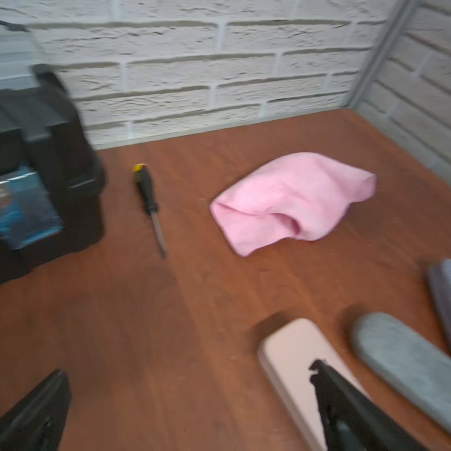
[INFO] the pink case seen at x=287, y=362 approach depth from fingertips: 0.108 meters.
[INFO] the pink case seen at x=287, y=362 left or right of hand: Right.
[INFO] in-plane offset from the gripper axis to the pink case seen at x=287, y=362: Right by 0.093 meters / down by 0.140 meters.
